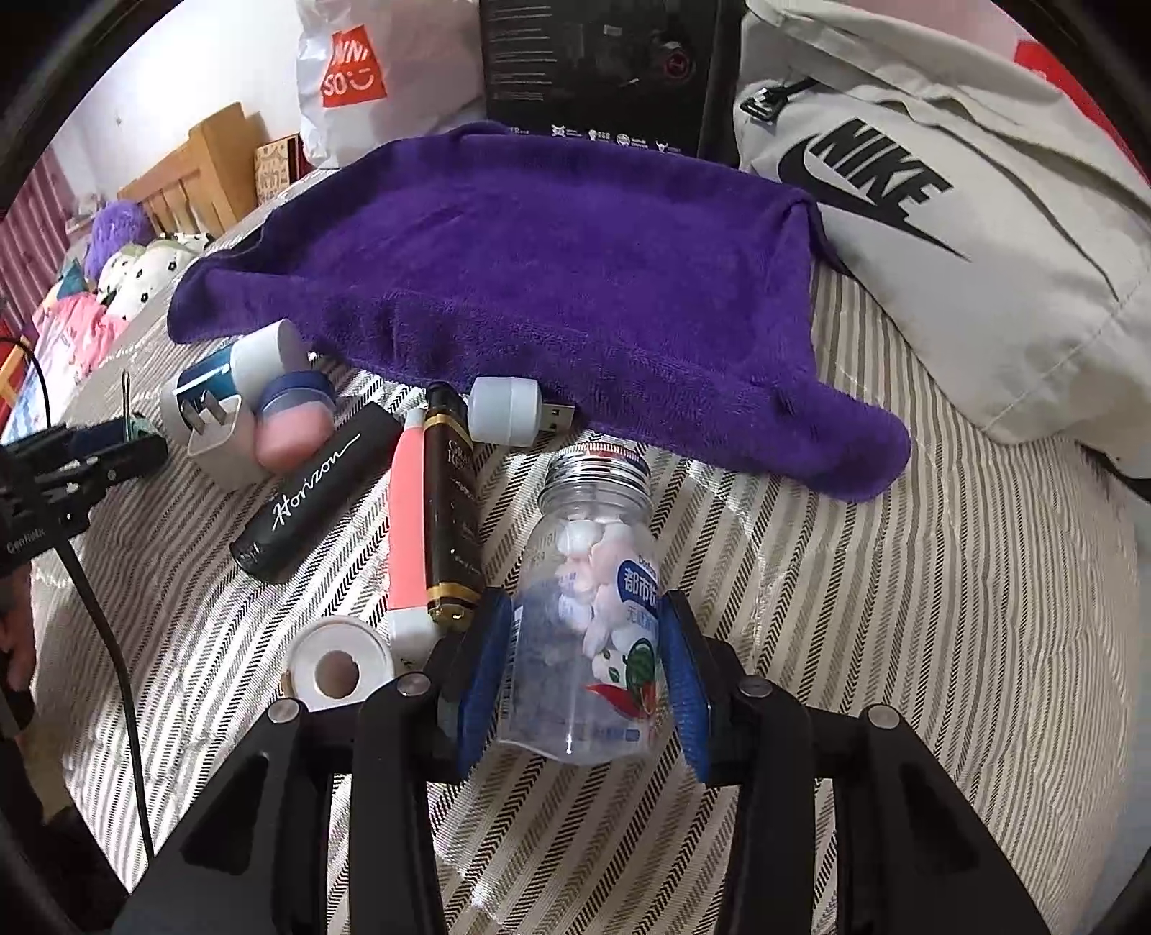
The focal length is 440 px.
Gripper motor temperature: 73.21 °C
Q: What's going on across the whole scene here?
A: A two-jawed gripper is closed around a clear jar with a silver lid, above a striped cloth. To its left are small items such as tubes, a plug and a pink jar with a blue lid, while a purple towel lies behind them. Further back are a white shopping bag, a black box, a pale Nike bag and some wooden furniture.
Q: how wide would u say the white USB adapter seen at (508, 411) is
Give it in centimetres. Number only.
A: 2.4
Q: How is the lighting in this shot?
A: Bright enough to see everything clearly
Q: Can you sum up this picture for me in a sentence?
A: A black gripper with blue pads holds a clear jar of pale sweets over a striped fabric surface, with assorted small items and a purple towel nearby.
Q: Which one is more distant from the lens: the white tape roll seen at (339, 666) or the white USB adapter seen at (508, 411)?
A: white USB adapter
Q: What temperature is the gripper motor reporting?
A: The gripper motor is reporting 73.21 °C.
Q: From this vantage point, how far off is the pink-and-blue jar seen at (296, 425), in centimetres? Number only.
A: 13.8
